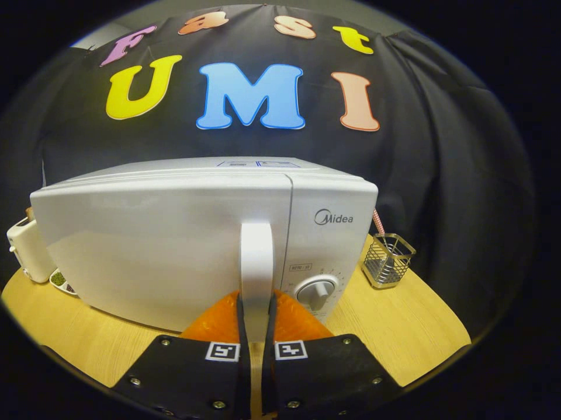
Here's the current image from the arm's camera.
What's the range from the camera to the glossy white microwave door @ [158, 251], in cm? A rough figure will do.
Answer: ~12cm.
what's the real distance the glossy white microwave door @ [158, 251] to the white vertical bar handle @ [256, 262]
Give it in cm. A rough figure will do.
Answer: ~8cm.
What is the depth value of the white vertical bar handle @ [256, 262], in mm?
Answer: ~105mm.
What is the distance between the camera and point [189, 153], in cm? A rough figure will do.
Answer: ~50cm.
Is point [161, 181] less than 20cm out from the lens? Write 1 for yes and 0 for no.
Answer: 1
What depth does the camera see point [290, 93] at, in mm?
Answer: ~500mm.
